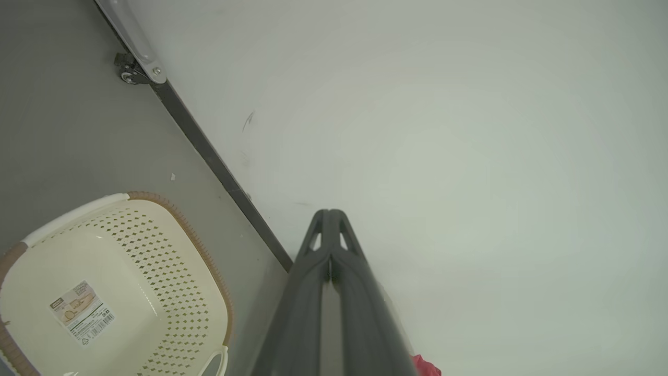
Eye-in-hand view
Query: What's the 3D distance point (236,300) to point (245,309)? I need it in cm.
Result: 4.3
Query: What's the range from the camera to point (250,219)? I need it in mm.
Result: 740
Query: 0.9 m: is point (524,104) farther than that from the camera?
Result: no
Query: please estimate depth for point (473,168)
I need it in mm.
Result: 556
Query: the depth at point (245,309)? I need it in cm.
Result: 64.9
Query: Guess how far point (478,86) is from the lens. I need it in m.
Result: 0.463
